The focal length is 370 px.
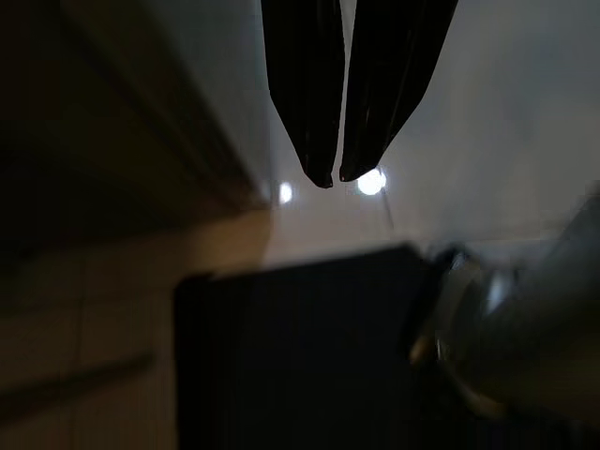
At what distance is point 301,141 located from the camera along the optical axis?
0.086m

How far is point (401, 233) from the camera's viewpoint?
697 millimetres

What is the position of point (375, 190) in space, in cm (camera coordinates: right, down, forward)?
(14.7, -7.9, 72.7)

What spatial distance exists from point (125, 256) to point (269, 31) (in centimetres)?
89.6

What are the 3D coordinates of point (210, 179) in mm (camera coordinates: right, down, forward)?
(-144, -83, 597)

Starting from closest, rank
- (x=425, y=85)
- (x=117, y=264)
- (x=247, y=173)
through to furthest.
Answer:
(x=425, y=85) < (x=247, y=173) < (x=117, y=264)

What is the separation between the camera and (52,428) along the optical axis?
2.543ft

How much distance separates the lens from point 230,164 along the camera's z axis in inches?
21.57

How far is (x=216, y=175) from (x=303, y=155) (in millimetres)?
512

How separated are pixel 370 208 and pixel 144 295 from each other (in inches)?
21.04

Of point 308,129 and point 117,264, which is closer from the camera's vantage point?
point 308,129

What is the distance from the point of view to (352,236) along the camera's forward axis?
0.711 m

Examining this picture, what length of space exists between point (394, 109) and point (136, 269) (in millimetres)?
879

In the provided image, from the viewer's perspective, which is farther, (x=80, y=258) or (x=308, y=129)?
(x=80, y=258)

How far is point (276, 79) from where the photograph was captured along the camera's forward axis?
76 millimetres

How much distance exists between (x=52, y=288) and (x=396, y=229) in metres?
0.790

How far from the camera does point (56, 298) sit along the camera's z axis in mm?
858

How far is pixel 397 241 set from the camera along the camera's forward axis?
2.271 ft

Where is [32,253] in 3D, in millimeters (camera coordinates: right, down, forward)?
(-636, 53, 872)

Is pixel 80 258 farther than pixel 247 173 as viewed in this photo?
Yes

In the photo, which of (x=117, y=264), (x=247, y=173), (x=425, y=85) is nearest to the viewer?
(x=425, y=85)

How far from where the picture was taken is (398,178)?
728mm

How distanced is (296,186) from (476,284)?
473 mm
